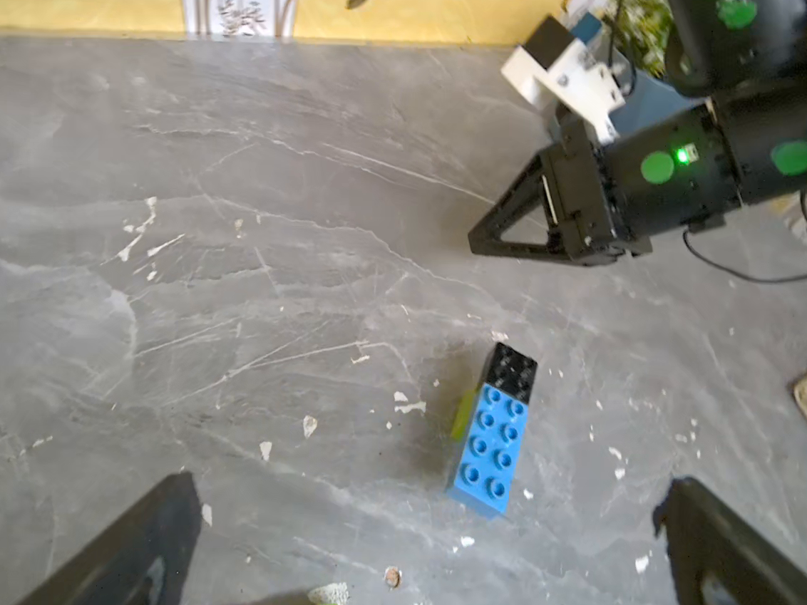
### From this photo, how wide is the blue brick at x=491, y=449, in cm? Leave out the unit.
3.3

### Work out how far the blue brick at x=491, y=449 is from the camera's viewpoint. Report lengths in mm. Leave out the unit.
281

